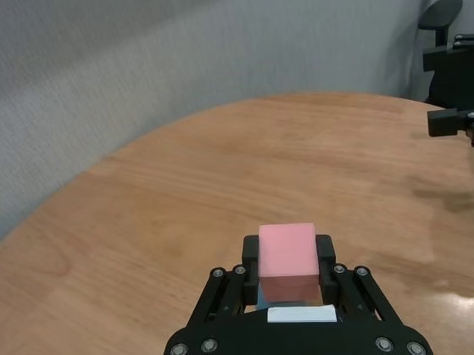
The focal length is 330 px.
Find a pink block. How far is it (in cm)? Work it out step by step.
Location: (288, 253)
Endpoints: (288, 224), (288, 300)
Apparent span = 300 − 224 = 76 px
Actual span ≈ 3.9 cm
Depth = focal length × actual span ÷ apparent span = 330 × 3.9 ÷ 76 = 16.9 cm
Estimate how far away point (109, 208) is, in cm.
35.5
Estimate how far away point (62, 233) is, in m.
0.34
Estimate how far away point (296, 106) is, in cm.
44.4
